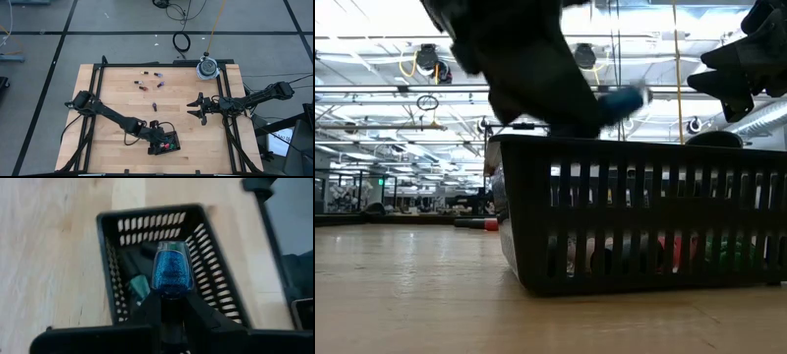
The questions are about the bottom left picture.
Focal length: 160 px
- How wide does the blue glitter nail polish bottle @ (171,270) measure (centimeters)? Number only.
= 2.2
- What distance separates the black slotted basket @ (110,266) from the blue glitter nail polish bottle @ (171,270) (centimeters)? Number only.
= 6.8
- The blue glitter nail polish bottle @ (171,270) or the black slotted basket @ (110,266), farther from camera?
= black slotted basket
- What would a ruler say the blue glitter nail polish bottle @ (171,270) is, lengthwise (centimeters)? Number only.
= 3.4
